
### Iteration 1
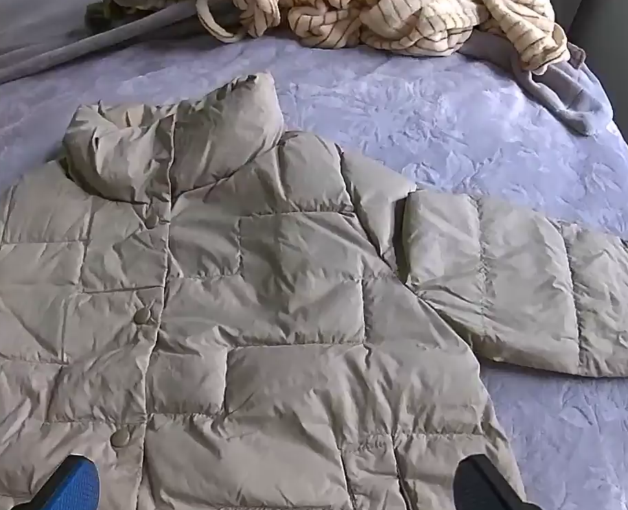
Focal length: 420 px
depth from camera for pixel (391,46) 551 mm
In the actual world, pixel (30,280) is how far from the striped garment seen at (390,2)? 542 mm
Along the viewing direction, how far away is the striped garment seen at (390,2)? 499 mm

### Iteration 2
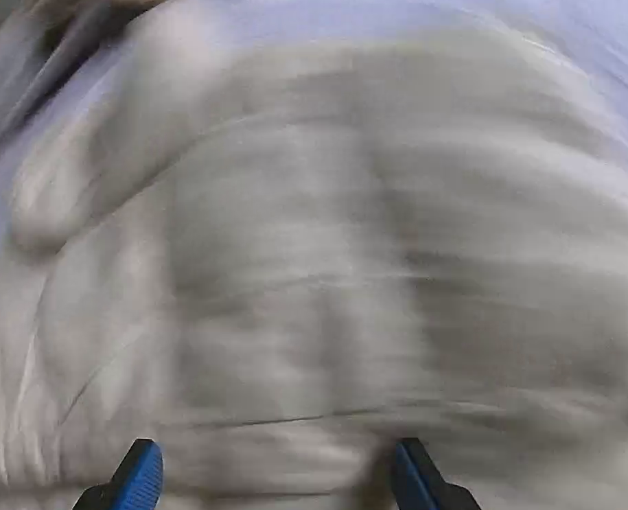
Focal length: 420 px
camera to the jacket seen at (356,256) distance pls 143 mm

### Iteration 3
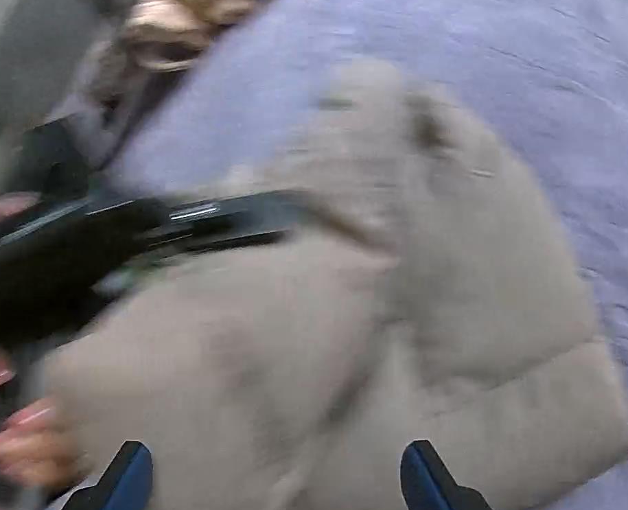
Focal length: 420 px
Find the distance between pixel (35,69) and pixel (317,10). 1599 mm
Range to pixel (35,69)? 1416 mm
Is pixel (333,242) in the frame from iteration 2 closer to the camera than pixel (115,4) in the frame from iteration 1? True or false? true
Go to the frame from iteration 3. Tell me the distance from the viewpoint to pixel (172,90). 724 mm
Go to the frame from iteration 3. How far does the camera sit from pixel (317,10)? 469 mm
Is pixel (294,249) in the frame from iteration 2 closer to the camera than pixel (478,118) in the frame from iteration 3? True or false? true
